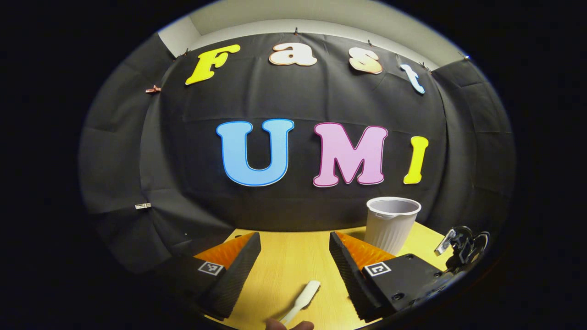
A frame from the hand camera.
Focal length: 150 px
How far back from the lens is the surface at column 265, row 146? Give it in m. about 0.318 m
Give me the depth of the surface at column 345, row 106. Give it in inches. about 12.3 in
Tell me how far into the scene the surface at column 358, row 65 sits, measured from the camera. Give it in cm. about 30.3 cm
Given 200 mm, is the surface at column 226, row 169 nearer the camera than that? no
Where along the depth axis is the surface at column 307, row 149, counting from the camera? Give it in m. about 0.326 m
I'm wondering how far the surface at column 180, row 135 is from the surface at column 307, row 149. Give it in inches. about 13.4 in
